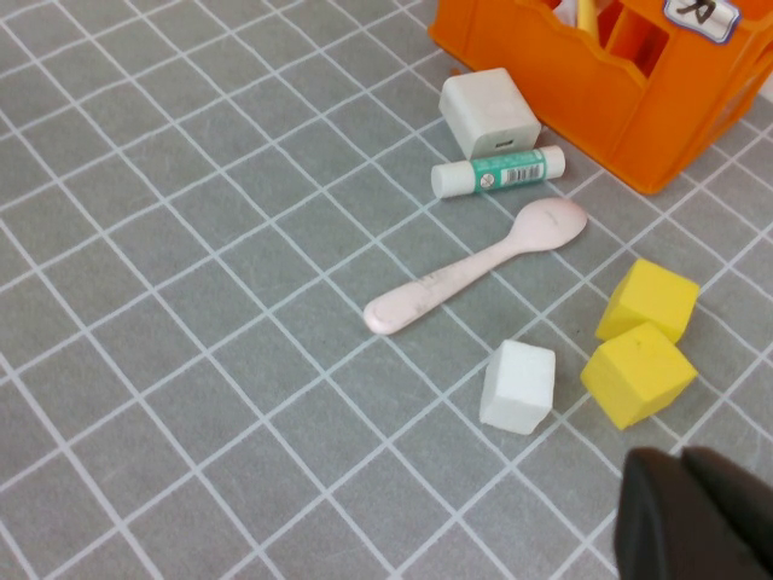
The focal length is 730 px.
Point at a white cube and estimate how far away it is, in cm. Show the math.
Position in the image: (516, 401)
Edge pixels: (510, 430), (527, 345)
Span in the image = √((527 − 510)² + (430 − 345)²) = 87 px
Physical span ≈ 4.5 cm
Distance = focal length × physical span ÷ span in the image = 730 × 4.5 ÷ 87 = 37.8 cm
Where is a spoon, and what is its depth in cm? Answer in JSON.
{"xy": [548, 224], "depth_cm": 44.1}
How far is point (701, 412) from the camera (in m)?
0.40
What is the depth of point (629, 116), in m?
0.45
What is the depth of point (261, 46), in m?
0.51
